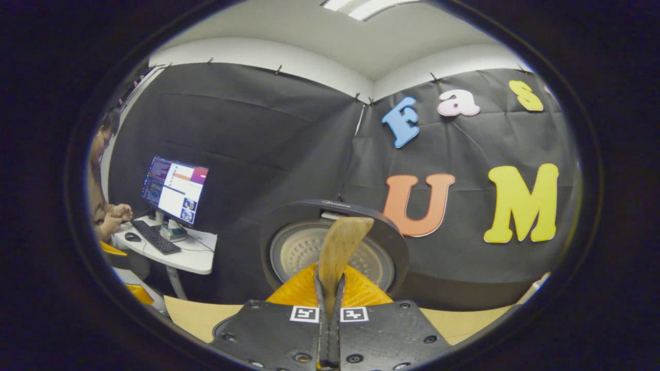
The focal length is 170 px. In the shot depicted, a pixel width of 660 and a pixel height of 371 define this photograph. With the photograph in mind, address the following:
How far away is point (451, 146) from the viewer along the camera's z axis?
534 millimetres

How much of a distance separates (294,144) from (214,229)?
2.536 ft

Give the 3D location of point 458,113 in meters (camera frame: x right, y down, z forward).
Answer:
(0.589, -0.451, 0.497)

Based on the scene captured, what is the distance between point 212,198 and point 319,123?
856mm

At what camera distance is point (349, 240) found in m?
0.108

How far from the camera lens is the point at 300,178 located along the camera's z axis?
0.921m

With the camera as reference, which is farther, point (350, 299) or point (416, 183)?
point (416, 183)

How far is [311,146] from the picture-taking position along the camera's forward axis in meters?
0.971

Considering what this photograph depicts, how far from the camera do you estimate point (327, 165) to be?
3.292ft

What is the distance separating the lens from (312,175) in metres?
0.953

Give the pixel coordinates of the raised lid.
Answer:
(293,251)

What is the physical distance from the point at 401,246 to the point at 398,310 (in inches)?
3.69

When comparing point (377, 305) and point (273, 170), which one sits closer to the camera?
point (377, 305)

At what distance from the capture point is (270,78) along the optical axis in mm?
857

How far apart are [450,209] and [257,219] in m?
0.926

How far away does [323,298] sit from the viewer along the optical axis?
0.087 m

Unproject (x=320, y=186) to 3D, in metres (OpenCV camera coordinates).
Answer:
(-0.045, -0.092, 0.970)

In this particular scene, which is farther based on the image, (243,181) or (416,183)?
(243,181)
